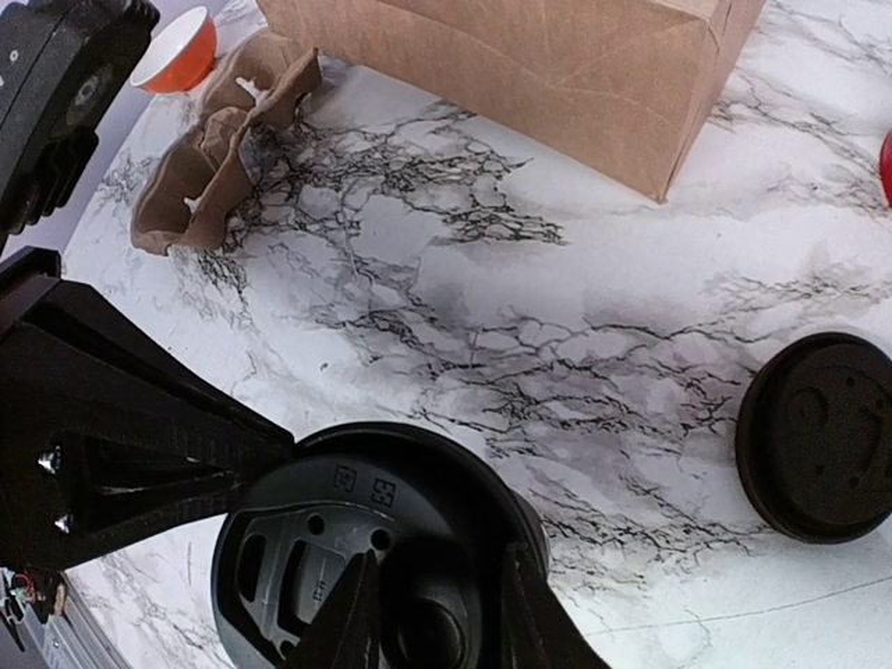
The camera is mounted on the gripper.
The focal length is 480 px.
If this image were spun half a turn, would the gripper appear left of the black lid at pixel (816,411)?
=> no
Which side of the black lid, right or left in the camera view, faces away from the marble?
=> right
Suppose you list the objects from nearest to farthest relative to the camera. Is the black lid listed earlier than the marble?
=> yes
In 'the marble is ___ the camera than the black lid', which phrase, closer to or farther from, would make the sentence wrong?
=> closer to
